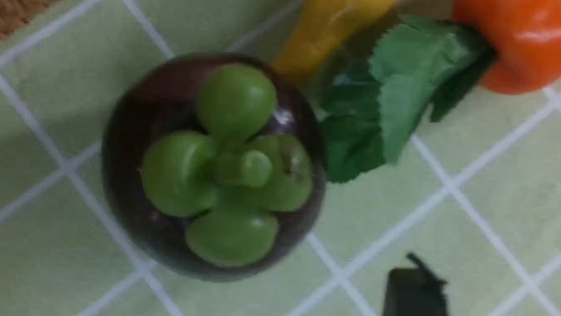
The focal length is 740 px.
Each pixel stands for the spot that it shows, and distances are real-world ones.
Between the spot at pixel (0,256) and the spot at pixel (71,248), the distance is 2cm.
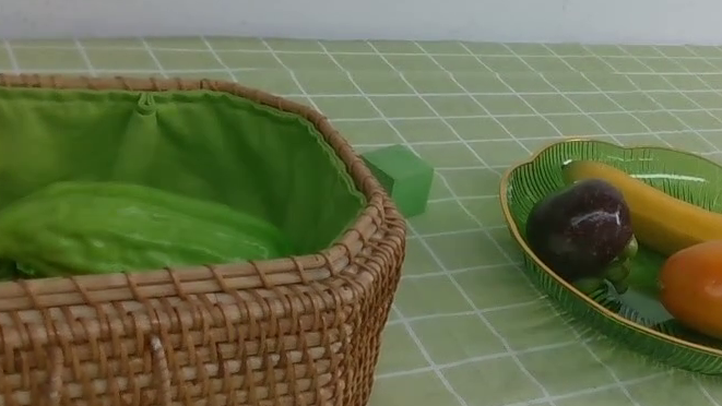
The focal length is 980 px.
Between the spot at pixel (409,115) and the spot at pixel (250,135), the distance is 34cm.
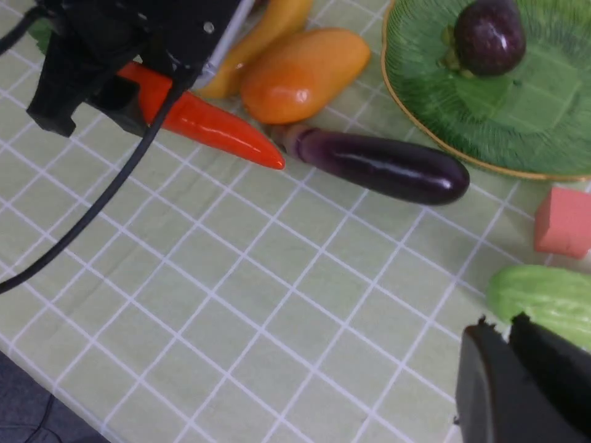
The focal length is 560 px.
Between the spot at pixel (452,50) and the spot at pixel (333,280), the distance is 24cm.
